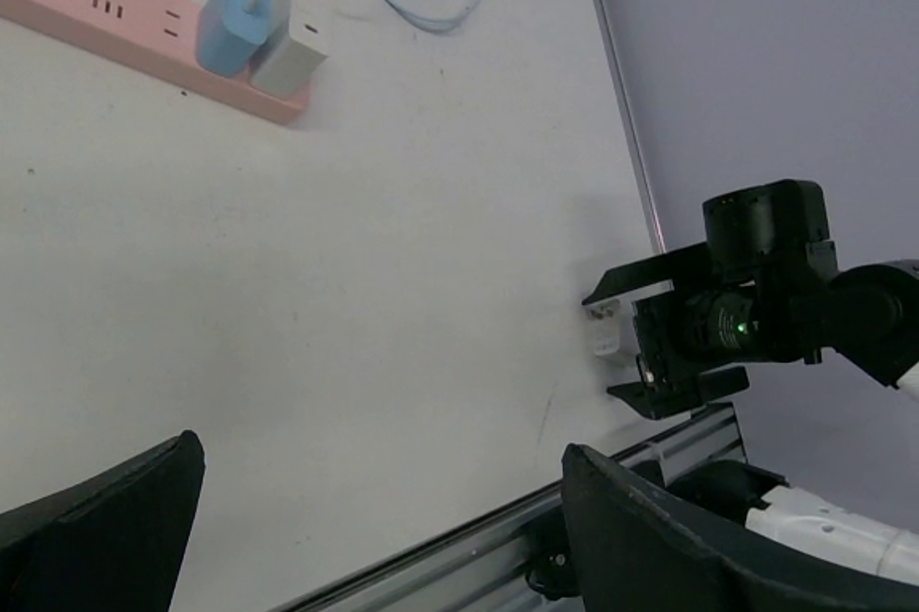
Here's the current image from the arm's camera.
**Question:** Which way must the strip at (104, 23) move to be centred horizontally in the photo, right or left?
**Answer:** right

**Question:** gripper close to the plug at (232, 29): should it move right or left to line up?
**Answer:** left

